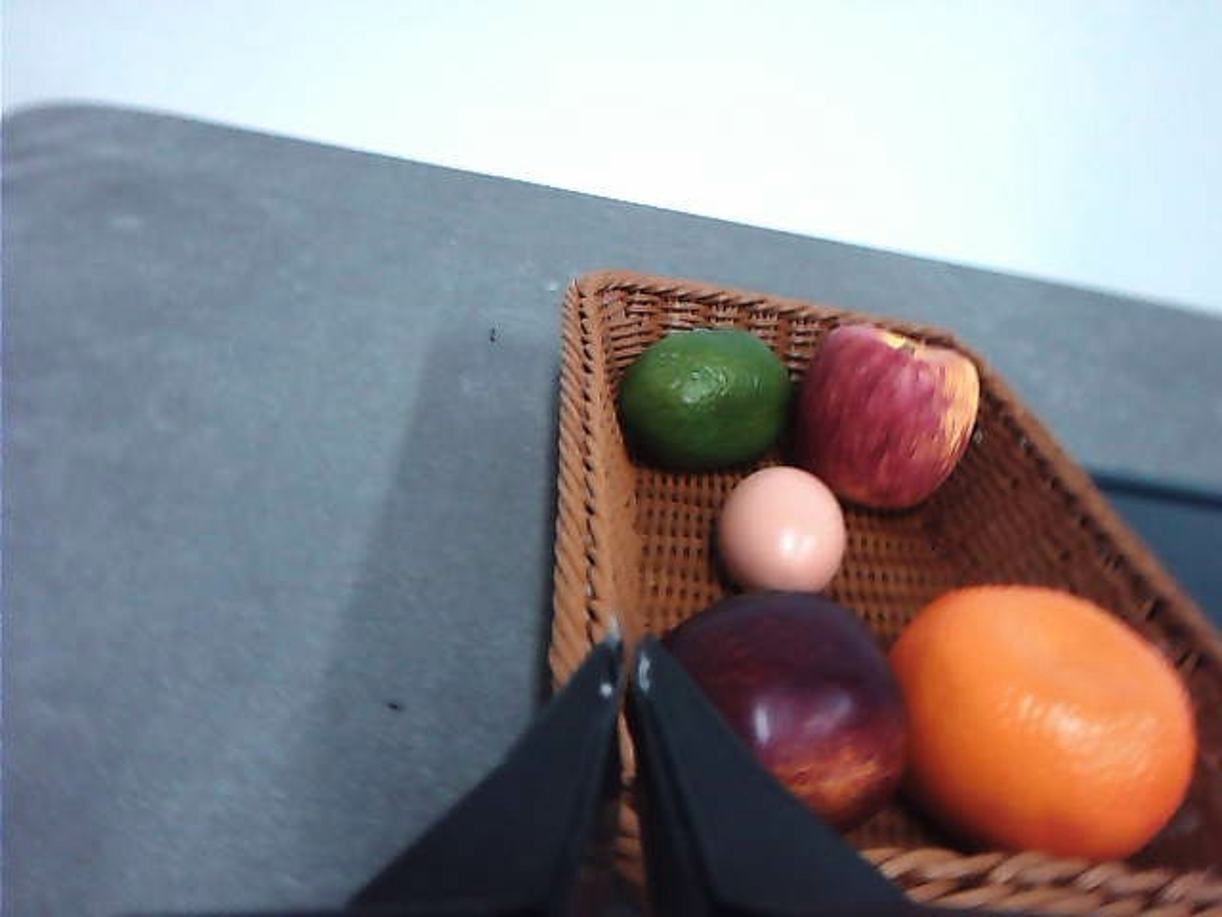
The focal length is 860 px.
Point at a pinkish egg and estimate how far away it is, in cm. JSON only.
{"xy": [781, 528], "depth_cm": 28.7}
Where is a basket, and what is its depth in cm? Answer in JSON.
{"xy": [594, 497], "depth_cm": 24.9}
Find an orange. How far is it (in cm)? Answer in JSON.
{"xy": [1041, 719], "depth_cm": 21.1}
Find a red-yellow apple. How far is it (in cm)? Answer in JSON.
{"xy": [890, 413], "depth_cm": 33.5}
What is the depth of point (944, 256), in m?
0.76
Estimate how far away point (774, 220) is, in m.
0.73
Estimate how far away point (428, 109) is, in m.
0.67
